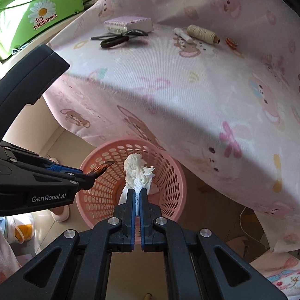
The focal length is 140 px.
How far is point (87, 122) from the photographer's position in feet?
1.193

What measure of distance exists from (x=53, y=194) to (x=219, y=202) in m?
0.520

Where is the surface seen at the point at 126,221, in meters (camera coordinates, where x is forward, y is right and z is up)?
(0.077, -0.013, -0.043)

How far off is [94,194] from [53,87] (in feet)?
0.934

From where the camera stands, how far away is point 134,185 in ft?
0.438

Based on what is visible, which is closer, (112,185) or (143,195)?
(143,195)

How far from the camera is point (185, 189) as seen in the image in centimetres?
28.5

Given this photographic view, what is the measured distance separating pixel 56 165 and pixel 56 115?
10.10 inches

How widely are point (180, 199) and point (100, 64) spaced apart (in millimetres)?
279

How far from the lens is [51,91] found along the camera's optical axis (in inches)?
9.50

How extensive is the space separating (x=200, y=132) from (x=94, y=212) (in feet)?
1.027

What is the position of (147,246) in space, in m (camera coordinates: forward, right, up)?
(0.063, 0.000, -0.051)

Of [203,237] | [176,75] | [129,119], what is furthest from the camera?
[129,119]

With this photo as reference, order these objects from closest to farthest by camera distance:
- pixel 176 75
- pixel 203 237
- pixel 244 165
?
pixel 203 237 < pixel 244 165 < pixel 176 75

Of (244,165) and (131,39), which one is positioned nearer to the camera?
(244,165)

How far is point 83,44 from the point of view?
175mm

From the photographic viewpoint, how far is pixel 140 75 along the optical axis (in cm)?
12.5

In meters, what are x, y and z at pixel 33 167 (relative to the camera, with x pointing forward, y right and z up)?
(0.081, -0.088, -0.012)

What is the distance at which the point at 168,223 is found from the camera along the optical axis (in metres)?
0.075

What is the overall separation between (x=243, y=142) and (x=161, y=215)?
0.272 ft

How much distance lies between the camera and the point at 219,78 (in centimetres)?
12.6

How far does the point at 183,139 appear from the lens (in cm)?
12.4

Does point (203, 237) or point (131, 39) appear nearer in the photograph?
point (203, 237)
